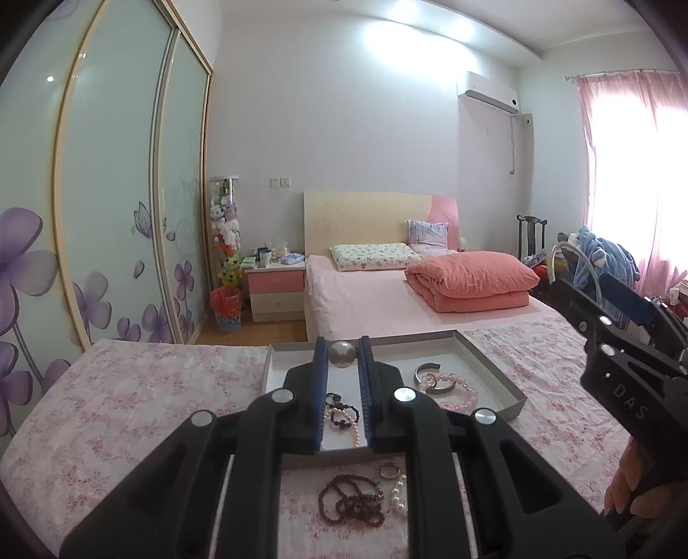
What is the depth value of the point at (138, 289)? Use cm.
105.0 centimetres.

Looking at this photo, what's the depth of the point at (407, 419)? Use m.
0.067 metres.

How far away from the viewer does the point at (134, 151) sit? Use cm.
90.0 centimetres.

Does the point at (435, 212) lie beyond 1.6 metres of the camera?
Yes.

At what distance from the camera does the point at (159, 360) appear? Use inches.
14.4 inches.

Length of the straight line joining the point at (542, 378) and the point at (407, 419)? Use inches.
16.8 inches.

